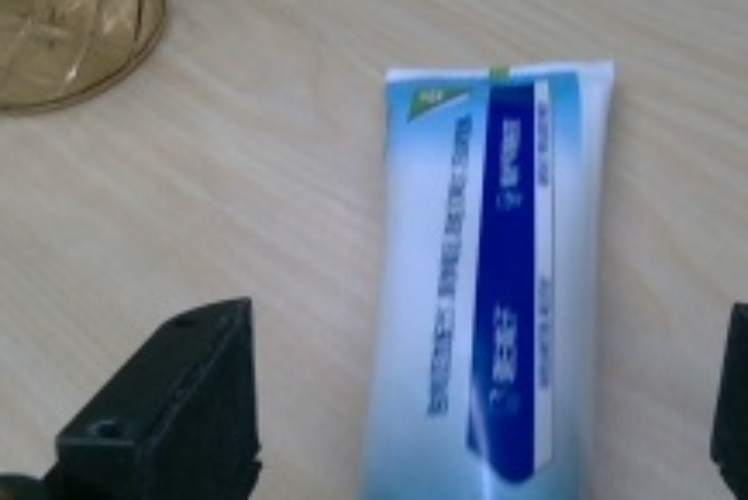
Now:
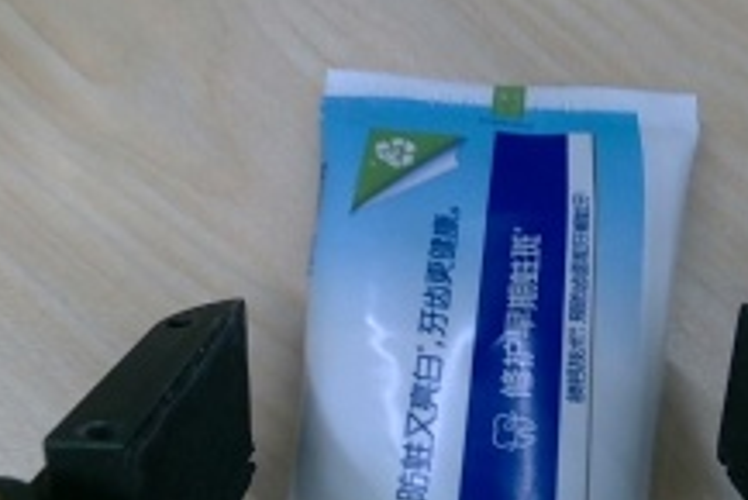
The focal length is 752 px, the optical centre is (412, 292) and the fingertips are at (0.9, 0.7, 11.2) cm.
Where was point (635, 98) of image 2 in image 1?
[575, 65]
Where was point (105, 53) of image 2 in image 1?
[249, 77]
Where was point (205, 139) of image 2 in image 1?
[313, 116]
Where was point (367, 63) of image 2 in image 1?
[411, 65]
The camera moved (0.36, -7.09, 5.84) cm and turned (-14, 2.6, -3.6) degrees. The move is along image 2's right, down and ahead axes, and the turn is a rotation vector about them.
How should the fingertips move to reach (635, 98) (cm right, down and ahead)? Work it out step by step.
Same point in image 1: (575, 65)
Lens distortion: small
With the camera's turn undone = (575, 65) rotated by (14, -2.6, 3.6) degrees = (577, -141)
Disparity in y = -141 - 98 = -239 px
Pixels from centre = -141 - 292 = -433 px
Depth = (focal length * move down - pixels from centre * move ahead) / disparity = (752 * (-7.09) - (-433) * 5.84) / (-239) = (-5331.68 - (-2528.72)) / (-239) = -2802.96 / (-239) = 11.7 cm
Right of the camera = (x - centre x) * depth / focal length = (635 - 412) * 11.7 / 752 = 3.5 cm
Down from the camera = (y - centre y) * depth / focal length = (98 - 292) * 11.7 / 752 = -3.0 cm
Offset = (right, down, depth) - fingertips = (3.5, -3.0, 11.7) - (0.9, 0.7, 11.2) = (2.6, -3.7, 0.5) cm
Between the fingers? no
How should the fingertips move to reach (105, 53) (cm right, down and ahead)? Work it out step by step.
Same point in image 1: (249, 77)
Lens distortion: small
With the camera's turn undone = (249, 77) rotated by (14, -2.6, 3.6) degrees = (214, -158)
Disparity in y = -158 - 53 = -211 px
Pixels from centre = -158 - 292 = -450 px
Depth = (focal length * move down - pixels from centre * move ahead) / disparity = (752 * (-7.09) - (-450) * 5.84) / (-211) = (-5331.68 - (-2628)) / (-211) = -2703.68 / (-211) = 12.8 cm
Right of the camera = (x - centre x) * depth / focal length = (105 - 412) * 12.8 / 752 = -5.2 cm
Down from the camera = (y - centre y) * depth / focal length = (53 - 292) * 12.8 / 752 = -4.1 cm
Offset = (right, down, depth) - fingertips = (-5.2, -4.1, 12.8) - (0.9, 0.7, 11.2) = (-6.1, -4.8, 1.6) cm
Between the fingers? no
